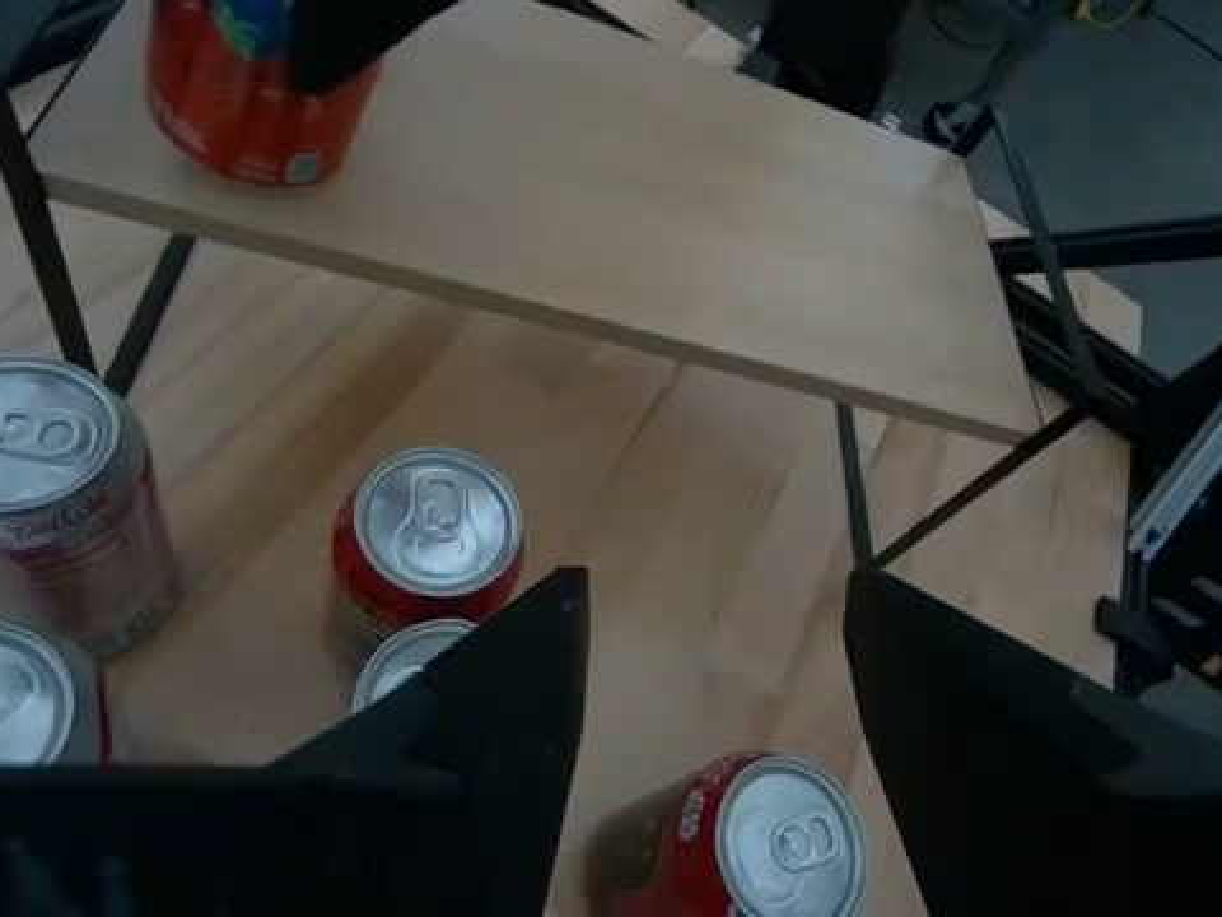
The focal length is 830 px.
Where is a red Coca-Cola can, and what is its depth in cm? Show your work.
Position in the image: (428, 520)
Opposite edges: (336, 569), (521, 512)
Size in pixels = √((521 - 336)² + (569 - 512)²) = 194 px
True size ≈ 6.2 cm
Distance = focal length · true size / size in pixels = 830 · 6.2 / 194 = 26.5 cm
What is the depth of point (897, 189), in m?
0.43
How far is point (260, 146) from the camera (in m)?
0.27
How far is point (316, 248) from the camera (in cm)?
28.2
